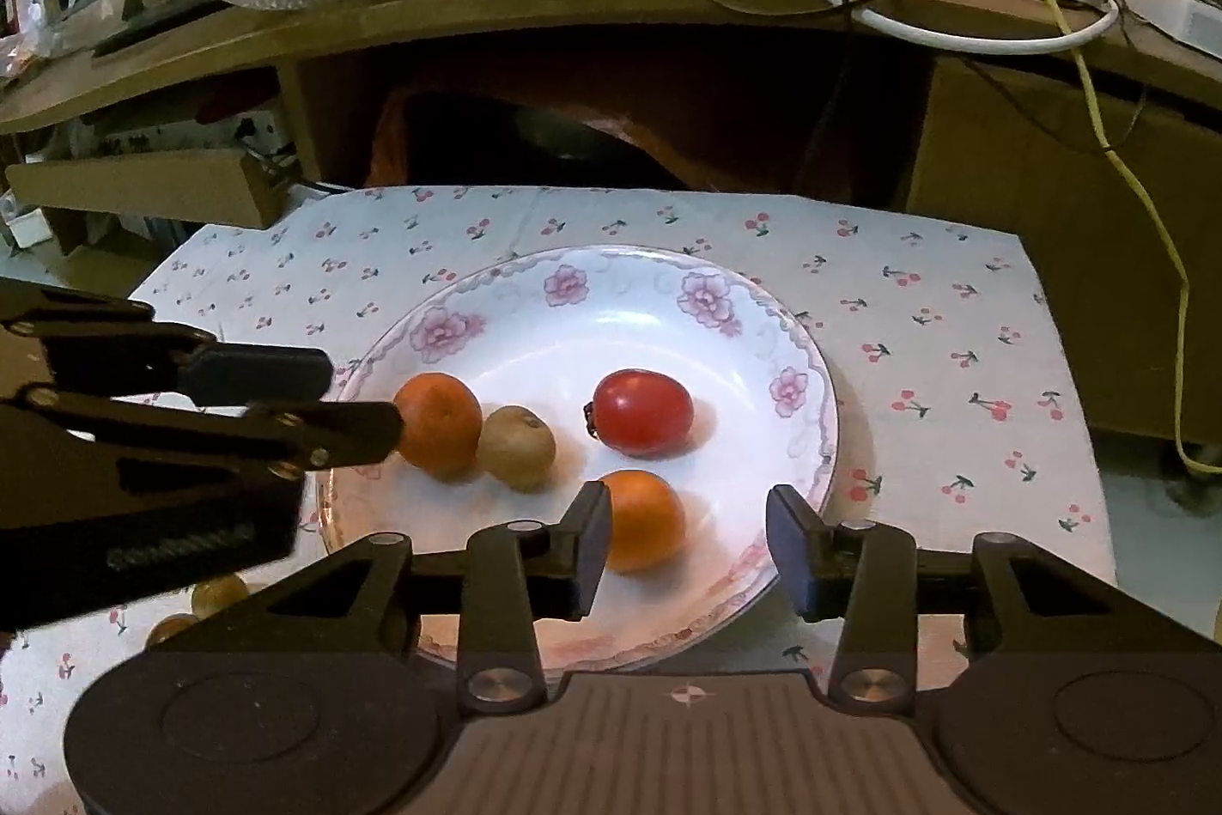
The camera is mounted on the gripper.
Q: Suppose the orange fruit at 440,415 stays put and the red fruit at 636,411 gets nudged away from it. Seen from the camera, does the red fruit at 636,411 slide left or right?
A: right
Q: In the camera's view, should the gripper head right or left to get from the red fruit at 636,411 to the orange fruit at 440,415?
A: left
